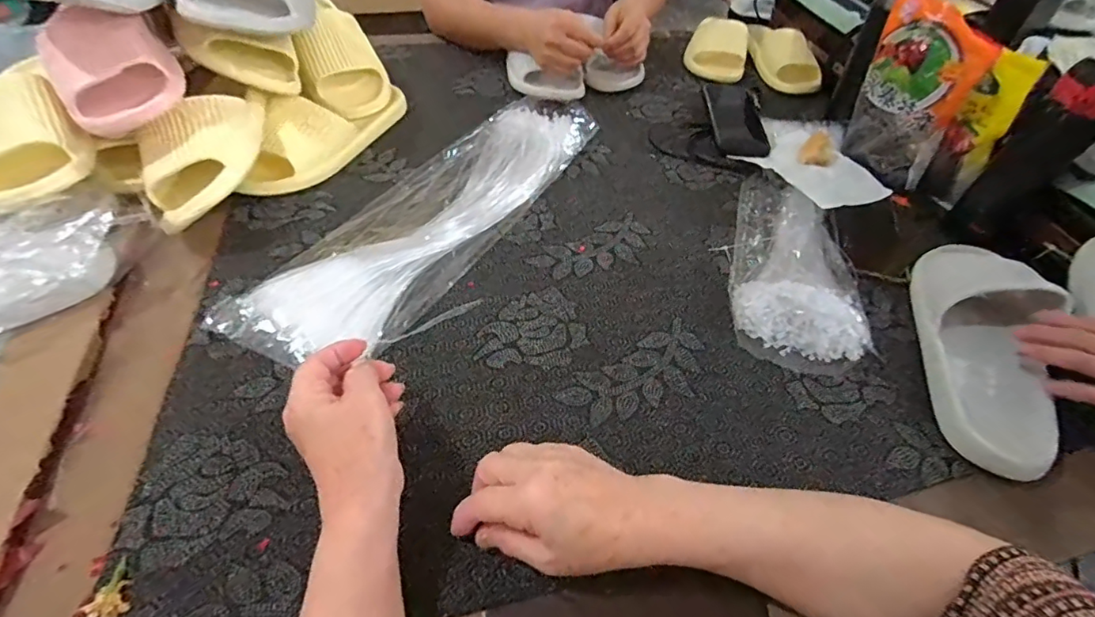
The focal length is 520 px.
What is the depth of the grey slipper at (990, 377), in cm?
48.4
